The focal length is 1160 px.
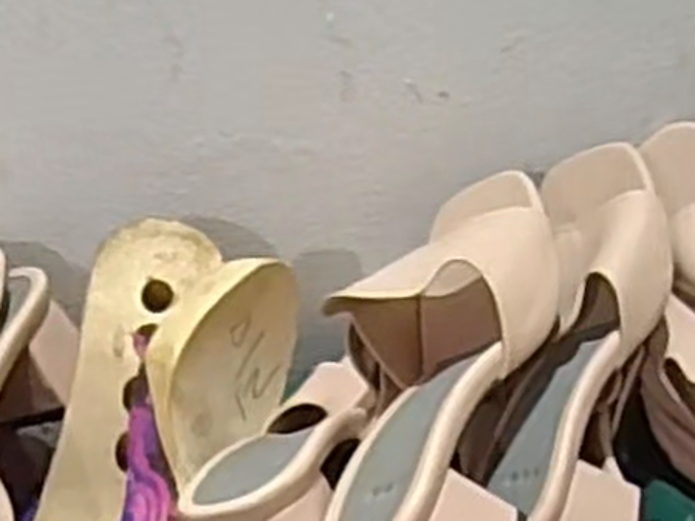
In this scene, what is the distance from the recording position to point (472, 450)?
519 millimetres

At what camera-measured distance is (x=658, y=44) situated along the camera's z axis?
1.971 feet

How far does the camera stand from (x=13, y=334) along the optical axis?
555mm

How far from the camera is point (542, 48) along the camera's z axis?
59.5 cm

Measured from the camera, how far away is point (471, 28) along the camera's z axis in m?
0.588

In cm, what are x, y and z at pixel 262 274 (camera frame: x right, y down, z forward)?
(-3.8, 0.8, 54.0)

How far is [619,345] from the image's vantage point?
0.502m

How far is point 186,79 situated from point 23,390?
17.1 centimetres

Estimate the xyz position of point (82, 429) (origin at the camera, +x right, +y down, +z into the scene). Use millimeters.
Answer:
(-122, 80, 546)

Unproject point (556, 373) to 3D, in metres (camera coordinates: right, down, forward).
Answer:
(0.096, 0.052, 0.521)

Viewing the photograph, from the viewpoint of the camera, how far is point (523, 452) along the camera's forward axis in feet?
1.620

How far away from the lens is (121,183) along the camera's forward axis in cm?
60.9

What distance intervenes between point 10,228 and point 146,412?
15.9 cm

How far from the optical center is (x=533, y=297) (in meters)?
0.498
